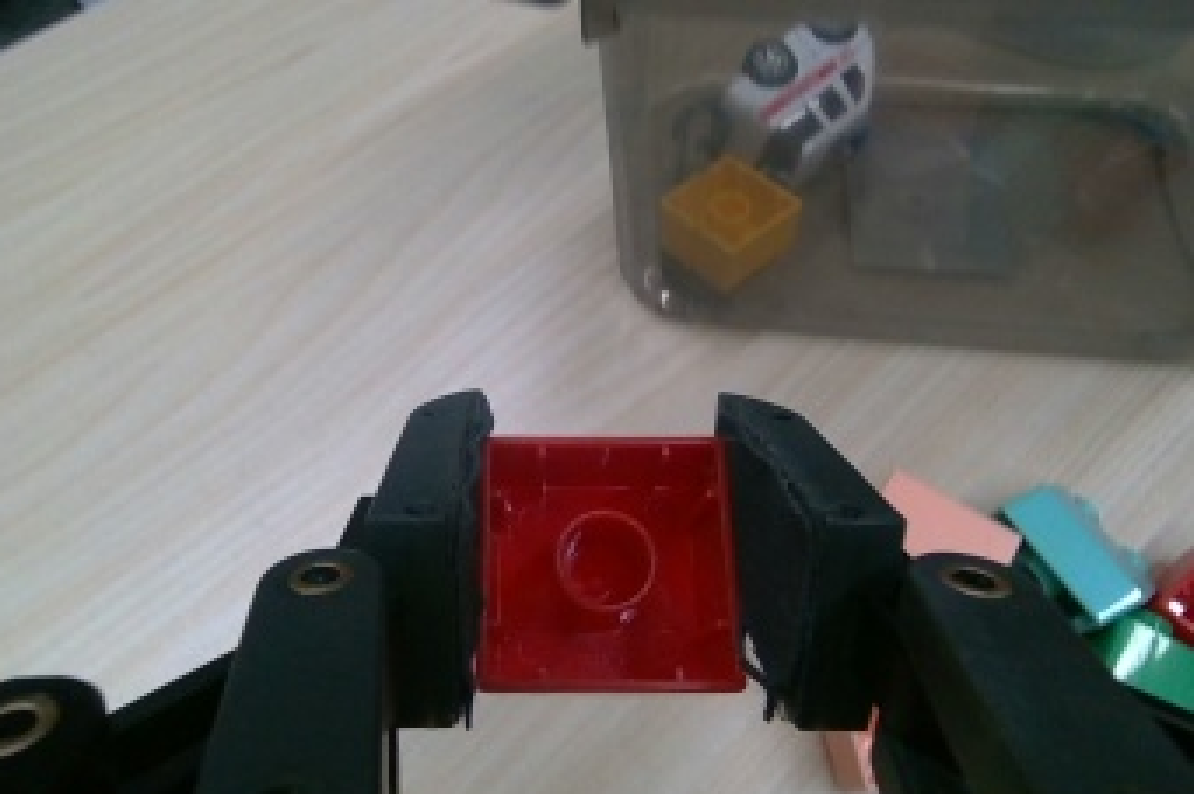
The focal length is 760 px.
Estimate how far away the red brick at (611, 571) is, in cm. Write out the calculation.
Physical size ~ 3.1 cm
Opposite edges: (611, 438), (611, 690)
Size in the image = 690 - 438 = 252 px
Depth = focal length * physical size / size in the image = 760 * 3.1 / 252 = 9.3 cm
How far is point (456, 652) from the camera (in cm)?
7.9
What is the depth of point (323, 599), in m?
0.068
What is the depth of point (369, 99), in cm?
32.2
